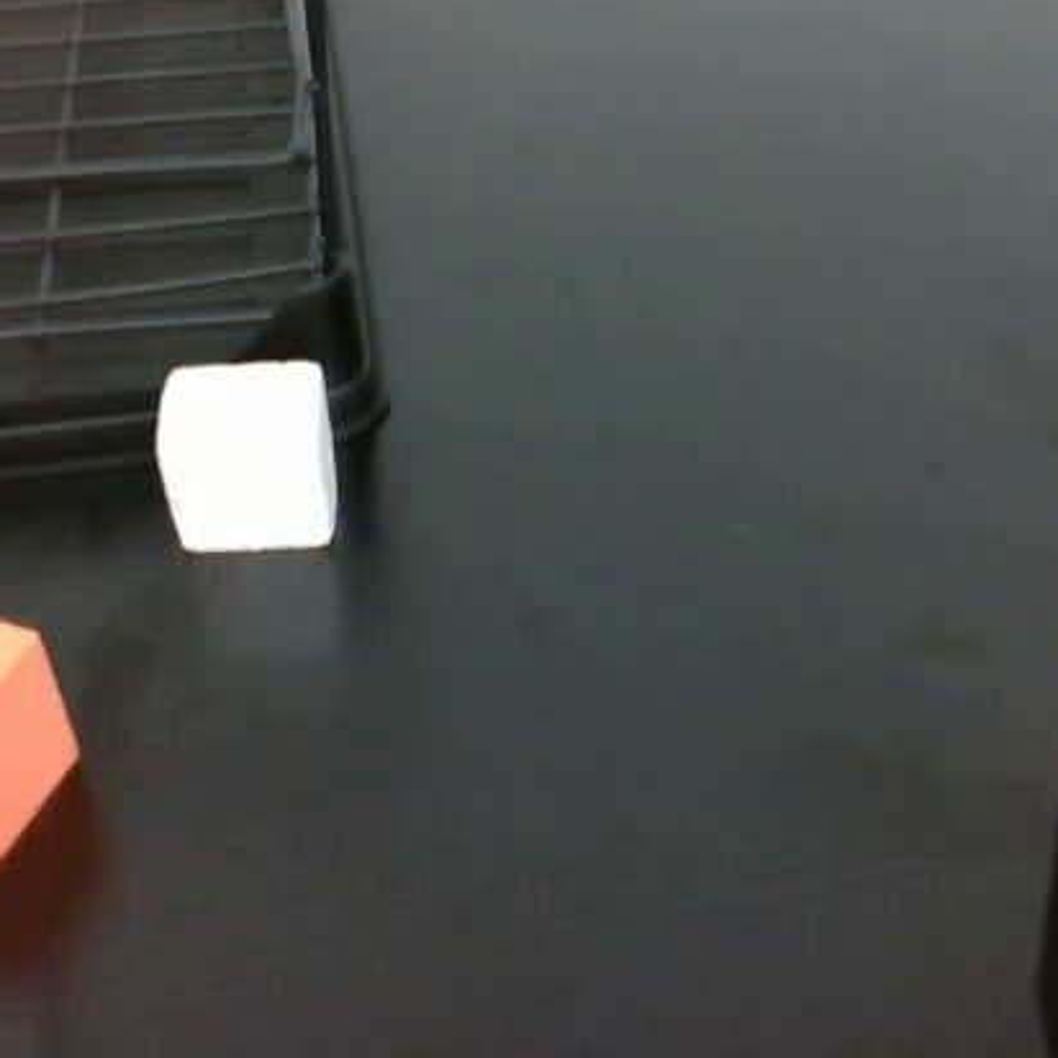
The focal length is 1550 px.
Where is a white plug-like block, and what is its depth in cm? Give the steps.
Position in the image: (242, 430)
Endpoints: (242, 366), (251, 550)
Apparent size = √((251 − 242)² + (550 − 366)²) = 184 px
True size ≈ 4.5 cm
Distance = focal length × true size / apparent size = 1550 × 4.5 / 184 = 37.9 cm
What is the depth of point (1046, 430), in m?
0.412
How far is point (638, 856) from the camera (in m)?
0.310
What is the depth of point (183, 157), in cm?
51.4
